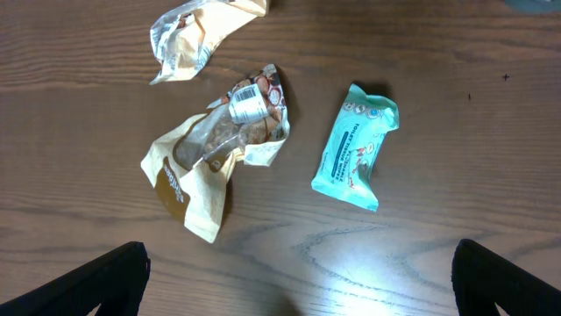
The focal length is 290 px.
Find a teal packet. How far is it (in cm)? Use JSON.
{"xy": [355, 147], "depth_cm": 28.0}
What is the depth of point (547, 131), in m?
0.285
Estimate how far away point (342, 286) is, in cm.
33.6
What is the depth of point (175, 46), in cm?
32.7
